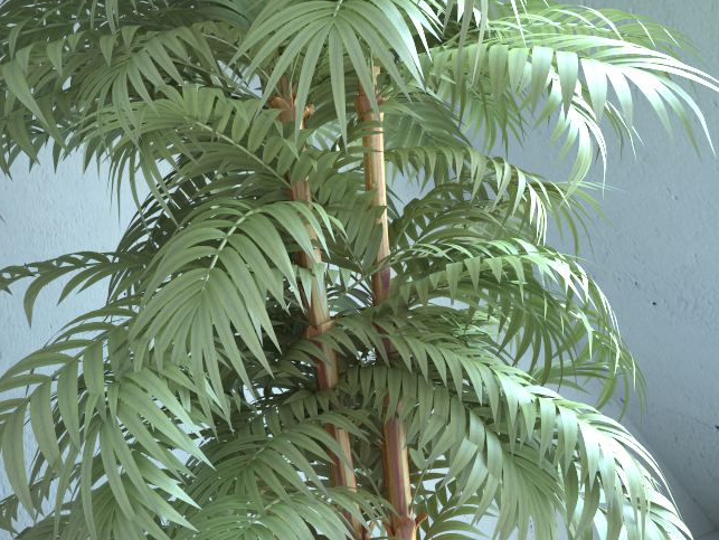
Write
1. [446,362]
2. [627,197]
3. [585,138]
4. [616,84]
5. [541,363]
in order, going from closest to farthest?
[616,84], [585,138], [446,362], [627,197], [541,363]

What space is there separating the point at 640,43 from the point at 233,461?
776 millimetres

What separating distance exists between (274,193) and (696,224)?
1.29 metres

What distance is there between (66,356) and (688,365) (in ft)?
6.45

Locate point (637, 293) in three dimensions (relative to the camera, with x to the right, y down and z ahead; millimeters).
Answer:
(686, 58, 2433)

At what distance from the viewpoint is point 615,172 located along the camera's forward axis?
216 centimetres

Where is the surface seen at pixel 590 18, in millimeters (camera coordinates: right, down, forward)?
(300, -326, 1269)

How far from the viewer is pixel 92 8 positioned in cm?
103

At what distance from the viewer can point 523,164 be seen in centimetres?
234

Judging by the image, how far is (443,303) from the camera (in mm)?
2589

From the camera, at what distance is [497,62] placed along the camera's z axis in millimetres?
884

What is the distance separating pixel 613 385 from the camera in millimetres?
1304

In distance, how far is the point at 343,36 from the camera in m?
0.77

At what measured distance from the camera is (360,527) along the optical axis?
114cm

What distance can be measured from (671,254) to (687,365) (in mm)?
419

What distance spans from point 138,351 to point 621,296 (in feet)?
5.96

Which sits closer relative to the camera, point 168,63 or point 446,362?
point 168,63

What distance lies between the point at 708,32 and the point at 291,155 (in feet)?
3.29

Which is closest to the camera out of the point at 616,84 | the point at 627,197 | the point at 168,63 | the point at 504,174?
the point at 616,84

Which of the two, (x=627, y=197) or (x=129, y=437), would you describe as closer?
(x=129, y=437)

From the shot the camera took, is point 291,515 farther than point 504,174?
No

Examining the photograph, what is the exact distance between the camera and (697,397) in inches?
103

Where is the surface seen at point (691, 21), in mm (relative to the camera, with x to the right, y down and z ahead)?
(590, -441, 1735)
